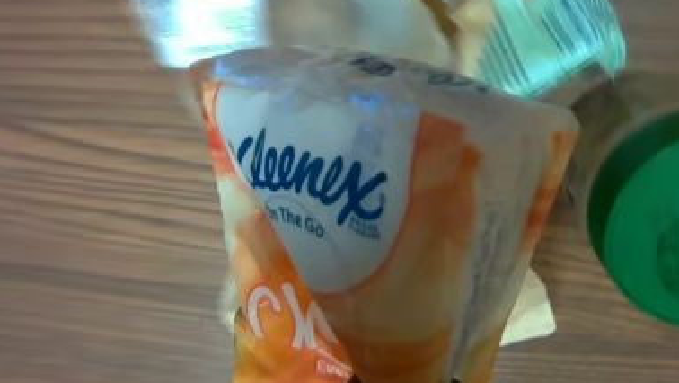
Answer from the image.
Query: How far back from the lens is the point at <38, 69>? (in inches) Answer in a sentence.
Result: In camera coordinates, the point at <38, 69> has a depth of 10.4 inches.
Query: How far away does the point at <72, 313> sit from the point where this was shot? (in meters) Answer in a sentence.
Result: The point at <72, 313> lies at roughly 0.310 meters from the camera.
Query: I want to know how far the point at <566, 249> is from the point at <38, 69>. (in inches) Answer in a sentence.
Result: The direct distance between the point at <566, 249> and the point at <38, 69> works out to 9.5 inches.
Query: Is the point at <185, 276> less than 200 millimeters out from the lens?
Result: no
